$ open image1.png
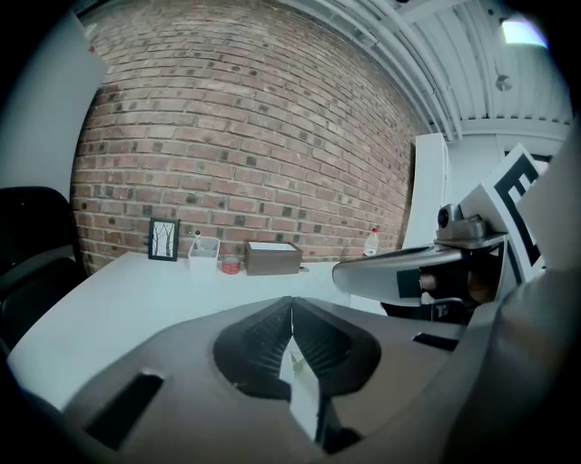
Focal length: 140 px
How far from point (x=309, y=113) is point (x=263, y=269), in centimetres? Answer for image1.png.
71.0 cm
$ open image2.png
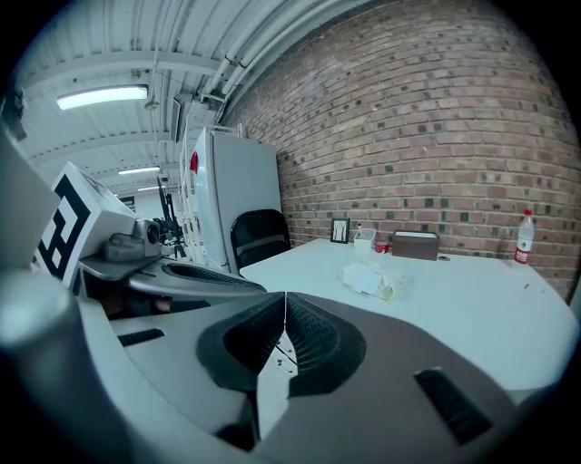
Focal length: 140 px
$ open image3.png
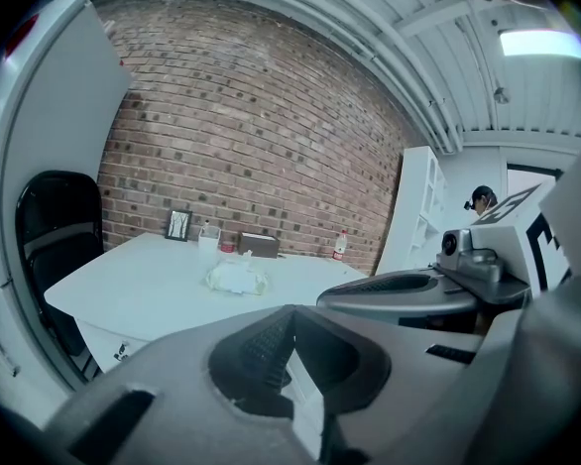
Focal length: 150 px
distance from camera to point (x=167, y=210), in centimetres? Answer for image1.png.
39.3 cm
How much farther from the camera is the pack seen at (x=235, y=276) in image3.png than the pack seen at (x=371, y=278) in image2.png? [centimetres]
6.7 cm
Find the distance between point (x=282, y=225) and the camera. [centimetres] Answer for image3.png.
88.2 cm
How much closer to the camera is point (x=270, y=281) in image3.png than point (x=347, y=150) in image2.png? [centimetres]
16.7 cm
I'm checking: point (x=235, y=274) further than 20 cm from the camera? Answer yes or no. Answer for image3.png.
yes
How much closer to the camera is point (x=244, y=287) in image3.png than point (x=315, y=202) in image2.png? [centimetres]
55.1 cm
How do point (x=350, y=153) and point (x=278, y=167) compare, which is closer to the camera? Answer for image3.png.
point (x=278, y=167)
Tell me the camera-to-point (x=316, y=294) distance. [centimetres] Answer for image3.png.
49.7 cm
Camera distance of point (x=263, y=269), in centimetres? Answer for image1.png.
45.4 cm
